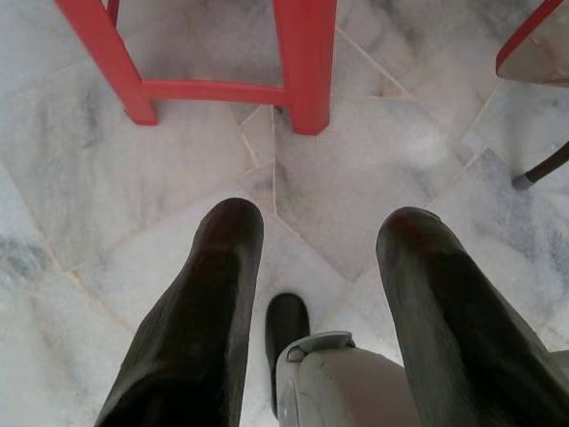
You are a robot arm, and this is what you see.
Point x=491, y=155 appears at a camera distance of 668 millimetres.
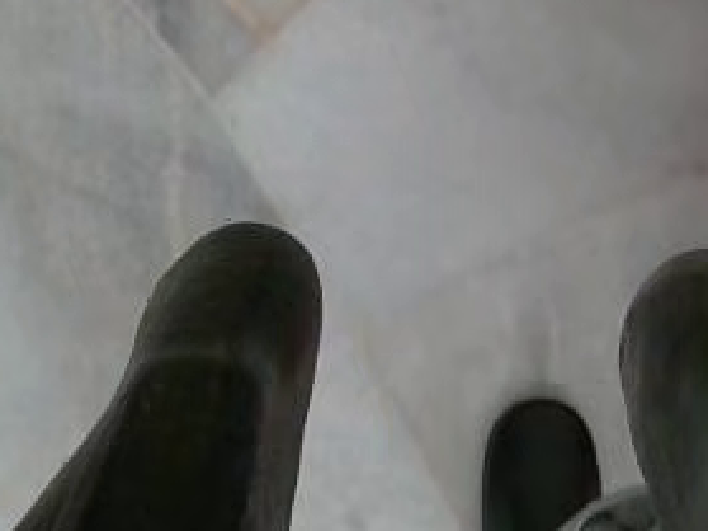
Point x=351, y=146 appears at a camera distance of 663 millimetres.
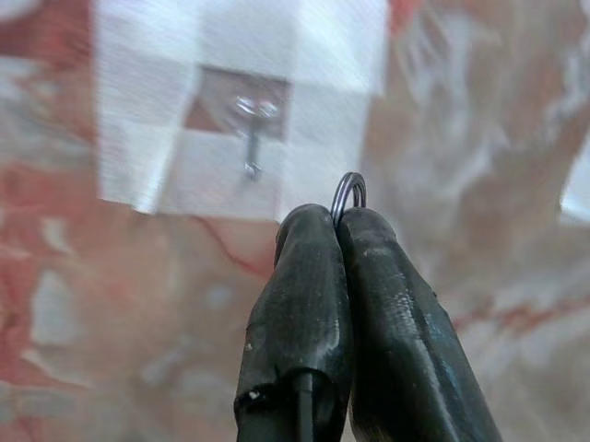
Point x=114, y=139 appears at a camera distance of 135 millimetres.
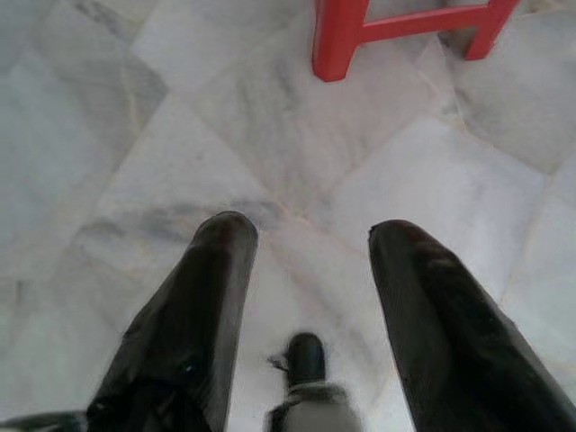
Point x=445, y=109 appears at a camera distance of 678 millimetres.
